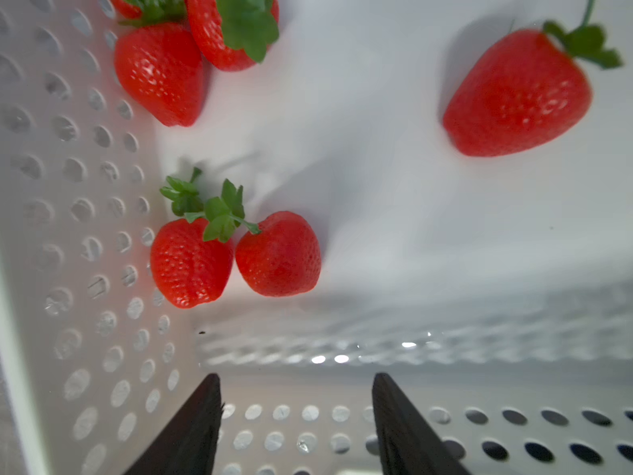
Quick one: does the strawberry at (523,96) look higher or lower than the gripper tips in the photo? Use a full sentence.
The strawberry at (523,96) is higher in the photo.

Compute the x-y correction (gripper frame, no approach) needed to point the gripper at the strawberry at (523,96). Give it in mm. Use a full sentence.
To line the gripper up with the strawberry at (523,96) in its own frame, it should move 77 mm to the right and 86 mm up.

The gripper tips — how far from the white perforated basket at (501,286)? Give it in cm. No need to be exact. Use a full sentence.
The gap between the jaw tips and the white perforated basket at (501,286) is about 11 cm.

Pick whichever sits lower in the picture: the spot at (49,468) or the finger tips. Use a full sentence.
The spot at (49,468) is lower in the picture.

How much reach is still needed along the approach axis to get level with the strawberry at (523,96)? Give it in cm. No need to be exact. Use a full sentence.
In the gripper's forward direction, the gap from the tips to the strawberry at (523,96) measures 4 cm.

